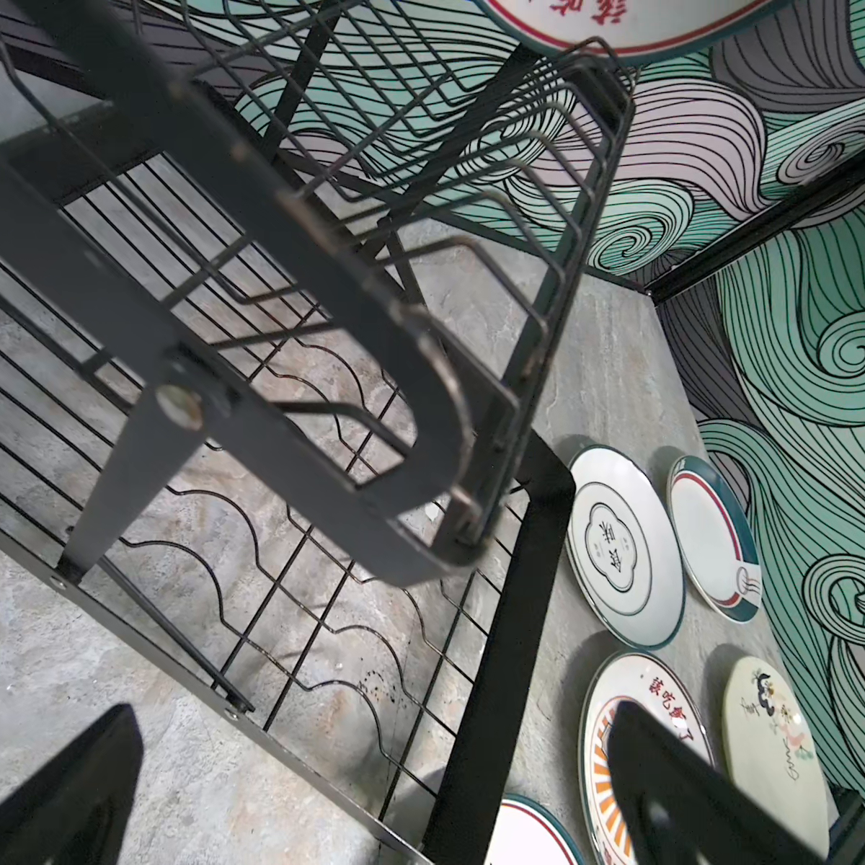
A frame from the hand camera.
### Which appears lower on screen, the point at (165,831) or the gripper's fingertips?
The point at (165,831).

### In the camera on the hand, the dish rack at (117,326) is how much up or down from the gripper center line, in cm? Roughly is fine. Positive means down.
-7

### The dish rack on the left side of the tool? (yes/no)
Yes.

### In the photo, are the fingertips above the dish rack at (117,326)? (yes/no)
No.

